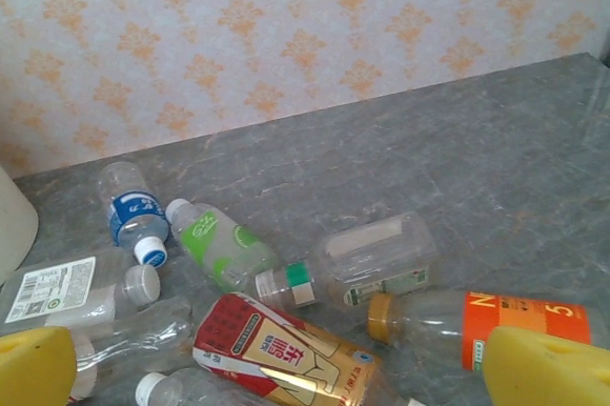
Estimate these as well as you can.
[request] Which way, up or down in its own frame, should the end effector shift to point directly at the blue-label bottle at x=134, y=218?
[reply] Down.
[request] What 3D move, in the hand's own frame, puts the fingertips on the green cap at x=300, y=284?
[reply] Right 1.9 centimetres, then down 16.0 centimetres, then forward 22.2 centimetres.
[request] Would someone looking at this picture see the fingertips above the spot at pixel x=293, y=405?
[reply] Yep.
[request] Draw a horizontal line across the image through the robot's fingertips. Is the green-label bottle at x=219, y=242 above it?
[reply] Yep.
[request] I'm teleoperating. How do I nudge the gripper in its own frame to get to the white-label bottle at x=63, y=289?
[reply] Left 22.0 centimetres, then down 20.2 centimetres, then forward 26.4 centimetres.
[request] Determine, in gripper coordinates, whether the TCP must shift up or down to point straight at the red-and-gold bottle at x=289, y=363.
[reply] Down.
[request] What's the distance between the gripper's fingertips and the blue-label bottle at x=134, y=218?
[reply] 39.3 centimetres.
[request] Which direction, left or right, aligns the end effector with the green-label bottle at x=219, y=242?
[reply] Left.
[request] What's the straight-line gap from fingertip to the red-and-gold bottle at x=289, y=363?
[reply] 22.2 centimetres.
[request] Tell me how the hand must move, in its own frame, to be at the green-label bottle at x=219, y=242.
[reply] Left 5.7 centimetres, then down 14.8 centimetres, then forward 27.1 centimetres.
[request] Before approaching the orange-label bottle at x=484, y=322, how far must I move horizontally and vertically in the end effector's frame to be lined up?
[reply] Right 14.7 centimetres, then down 13.9 centimetres.
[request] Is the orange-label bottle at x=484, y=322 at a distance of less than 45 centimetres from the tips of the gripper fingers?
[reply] Yep.
